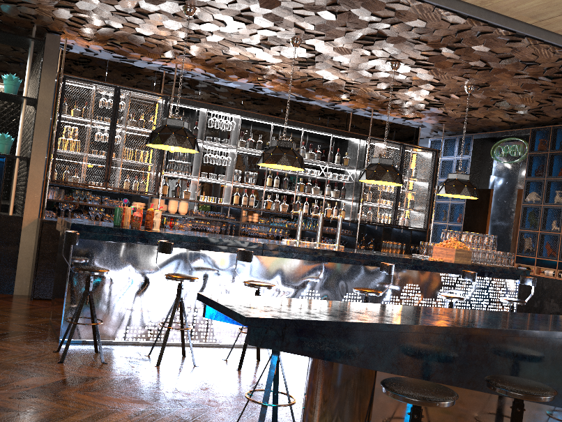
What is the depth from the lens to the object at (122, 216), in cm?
643.6
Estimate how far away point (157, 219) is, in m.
6.428
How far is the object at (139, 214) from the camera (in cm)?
662.6
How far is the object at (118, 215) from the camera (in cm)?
628.2
